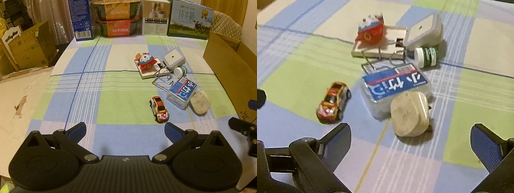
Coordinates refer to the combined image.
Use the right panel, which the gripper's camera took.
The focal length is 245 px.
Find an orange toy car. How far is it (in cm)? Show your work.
Pixel: (333, 101)
Opposite edges: (322, 99), (345, 108)
Size in the image = √((345 - 322)² + (108 - 99)²) = 25 px
Physical size ≈ 3.2 cm
Depth = focal length × physical size / size in the image = 245 × 3.2 / 25 = 31.4 cm
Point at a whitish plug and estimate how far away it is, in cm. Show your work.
Pixel: (410, 113)
Opposite edges: (410, 91), (410, 137)
Size in the image = 137 - 91 = 46 px
Physical size ≈ 5.3 cm
Depth = focal length × physical size / size in the image = 245 × 5.3 / 46 = 28.2 cm
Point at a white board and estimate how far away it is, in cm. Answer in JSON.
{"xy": [393, 50], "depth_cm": 41.1}
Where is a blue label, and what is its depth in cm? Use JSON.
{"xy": [395, 88], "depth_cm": 30.3}
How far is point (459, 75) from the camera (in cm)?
37.2
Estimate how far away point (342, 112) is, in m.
0.307
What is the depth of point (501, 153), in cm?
9.4
